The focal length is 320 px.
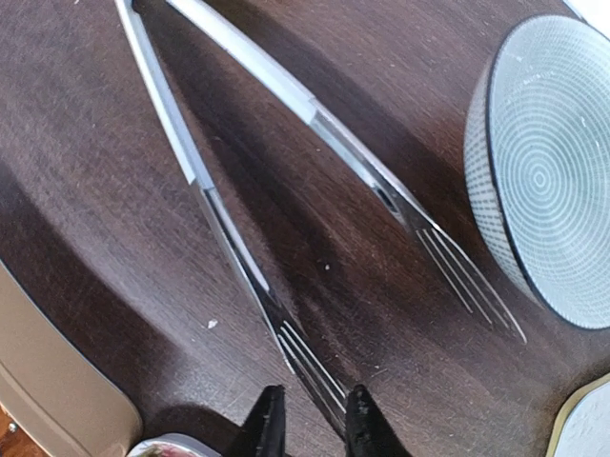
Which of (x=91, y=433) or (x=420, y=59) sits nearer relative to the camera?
(x=91, y=433)

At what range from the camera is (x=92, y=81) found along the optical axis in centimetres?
12.5

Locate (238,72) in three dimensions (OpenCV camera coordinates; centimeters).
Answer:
(-3.1, -6.7, 12.8)

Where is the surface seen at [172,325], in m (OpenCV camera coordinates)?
(-0.059, 0.042, 0.126)

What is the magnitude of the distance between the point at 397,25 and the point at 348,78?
0.136 feet

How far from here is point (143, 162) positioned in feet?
0.414

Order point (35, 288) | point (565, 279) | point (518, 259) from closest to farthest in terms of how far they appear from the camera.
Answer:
point (518, 259) → point (565, 279) → point (35, 288)

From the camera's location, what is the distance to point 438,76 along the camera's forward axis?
0.431 feet

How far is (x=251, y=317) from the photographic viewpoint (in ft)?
0.418

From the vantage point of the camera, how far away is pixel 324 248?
12.9 centimetres

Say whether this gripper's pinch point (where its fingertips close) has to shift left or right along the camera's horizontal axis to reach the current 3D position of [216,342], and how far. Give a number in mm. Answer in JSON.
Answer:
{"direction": "left", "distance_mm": 41}

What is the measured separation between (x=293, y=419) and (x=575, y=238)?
151 mm

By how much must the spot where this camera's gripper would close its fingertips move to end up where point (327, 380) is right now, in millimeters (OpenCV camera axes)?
(6, 12, 36)

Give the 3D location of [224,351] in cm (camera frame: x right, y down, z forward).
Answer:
(-3.6, 5.3, 12.7)

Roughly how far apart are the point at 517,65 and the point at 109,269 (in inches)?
7.14

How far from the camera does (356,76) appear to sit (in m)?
0.130

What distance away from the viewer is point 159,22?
127 mm

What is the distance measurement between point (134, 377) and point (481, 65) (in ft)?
0.741

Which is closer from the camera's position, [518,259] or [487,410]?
[518,259]

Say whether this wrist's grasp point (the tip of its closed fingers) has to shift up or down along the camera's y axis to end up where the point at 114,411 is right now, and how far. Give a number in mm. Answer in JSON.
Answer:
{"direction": "down", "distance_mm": 29}

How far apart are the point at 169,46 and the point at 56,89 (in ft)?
0.227

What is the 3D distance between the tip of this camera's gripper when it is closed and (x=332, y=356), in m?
0.037

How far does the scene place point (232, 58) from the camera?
12.8 centimetres

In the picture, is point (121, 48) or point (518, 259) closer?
point (518, 259)

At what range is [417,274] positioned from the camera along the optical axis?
0.130 meters

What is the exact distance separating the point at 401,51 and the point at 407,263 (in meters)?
0.096

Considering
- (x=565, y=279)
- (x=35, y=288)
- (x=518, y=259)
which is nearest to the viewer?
(x=518, y=259)
